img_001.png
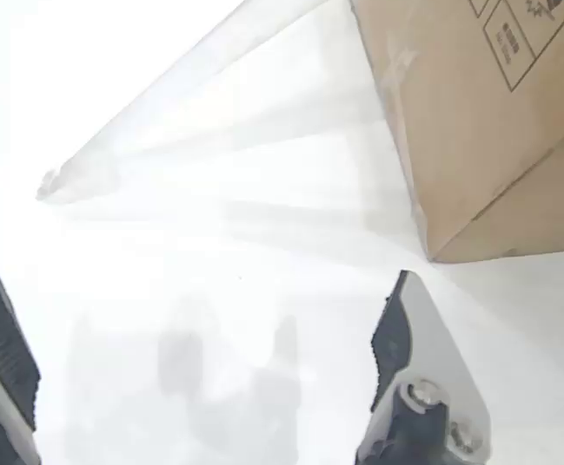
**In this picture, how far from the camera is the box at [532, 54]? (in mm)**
Approx. 159 millimeters.

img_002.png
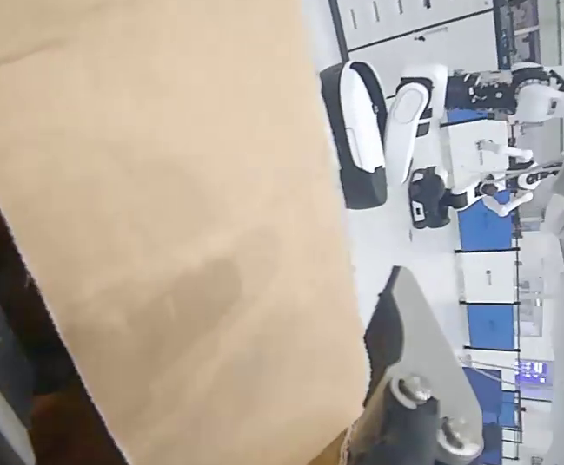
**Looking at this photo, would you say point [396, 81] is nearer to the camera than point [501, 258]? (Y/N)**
Y.

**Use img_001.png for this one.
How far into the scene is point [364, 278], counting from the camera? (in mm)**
Approx. 248 millimeters.

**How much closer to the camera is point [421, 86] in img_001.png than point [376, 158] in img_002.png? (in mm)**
1920 millimeters.

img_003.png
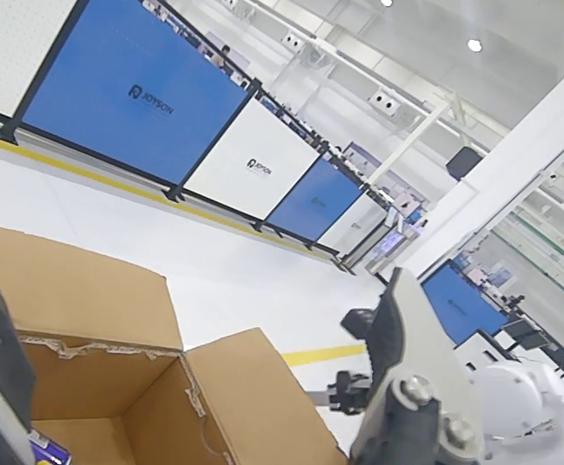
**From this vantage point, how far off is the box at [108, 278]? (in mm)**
Approx. 502 millimeters.

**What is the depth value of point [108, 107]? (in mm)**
Approx. 2482 millimeters.

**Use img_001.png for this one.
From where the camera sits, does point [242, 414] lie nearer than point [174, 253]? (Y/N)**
Y.

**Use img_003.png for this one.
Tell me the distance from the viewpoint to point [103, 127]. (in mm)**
Approx. 2561 millimeters.

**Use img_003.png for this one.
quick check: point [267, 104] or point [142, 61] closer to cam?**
Point [142, 61].

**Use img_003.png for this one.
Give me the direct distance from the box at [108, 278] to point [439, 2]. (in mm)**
Approx. 9548 millimeters.

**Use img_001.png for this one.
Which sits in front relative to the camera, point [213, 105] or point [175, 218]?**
Point [175, 218].

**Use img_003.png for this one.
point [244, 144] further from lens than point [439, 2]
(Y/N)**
N.

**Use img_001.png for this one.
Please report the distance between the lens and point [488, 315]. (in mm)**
Approx. 245 millimeters.

